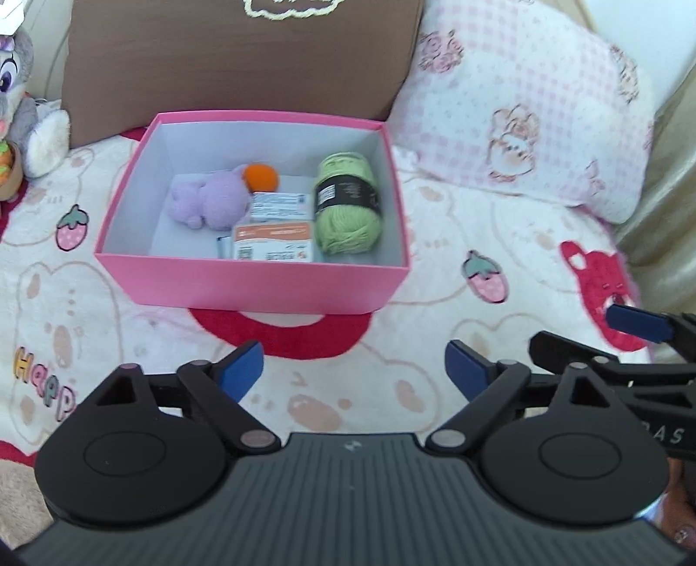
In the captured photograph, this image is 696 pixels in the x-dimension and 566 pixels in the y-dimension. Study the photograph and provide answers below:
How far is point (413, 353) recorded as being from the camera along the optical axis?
0.34m

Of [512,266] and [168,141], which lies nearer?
[168,141]

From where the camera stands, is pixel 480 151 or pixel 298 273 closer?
pixel 298 273

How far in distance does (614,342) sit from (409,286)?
386mm

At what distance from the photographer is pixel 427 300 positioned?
38.0cm

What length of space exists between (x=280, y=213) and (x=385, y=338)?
0.625 feet

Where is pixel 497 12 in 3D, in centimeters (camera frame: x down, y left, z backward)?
(-41.2, -23.3, -36.3)

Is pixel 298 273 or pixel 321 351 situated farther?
pixel 321 351

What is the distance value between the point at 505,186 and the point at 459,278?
8.65 inches

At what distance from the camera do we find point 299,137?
37.5 cm

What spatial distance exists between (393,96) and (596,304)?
1.636 ft

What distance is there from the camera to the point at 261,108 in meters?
0.47

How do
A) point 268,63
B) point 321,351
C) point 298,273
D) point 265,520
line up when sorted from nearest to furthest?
point 265,520
point 298,273
point 321,351
point 268,63

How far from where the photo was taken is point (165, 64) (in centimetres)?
35.4

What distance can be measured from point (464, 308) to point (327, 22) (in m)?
0.45

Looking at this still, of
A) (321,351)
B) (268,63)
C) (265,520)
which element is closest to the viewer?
(265,520)

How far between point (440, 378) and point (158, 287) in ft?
1.01

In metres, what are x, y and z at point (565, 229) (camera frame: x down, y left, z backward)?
(-0.068, -0.394, -0.507)

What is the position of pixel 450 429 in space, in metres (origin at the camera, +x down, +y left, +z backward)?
(0.036, -0.021, -0.062)

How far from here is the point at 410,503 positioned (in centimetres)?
4.3

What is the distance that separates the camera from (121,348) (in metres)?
0.27

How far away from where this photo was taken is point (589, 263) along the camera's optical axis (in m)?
0.48

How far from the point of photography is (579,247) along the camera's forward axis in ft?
1.62
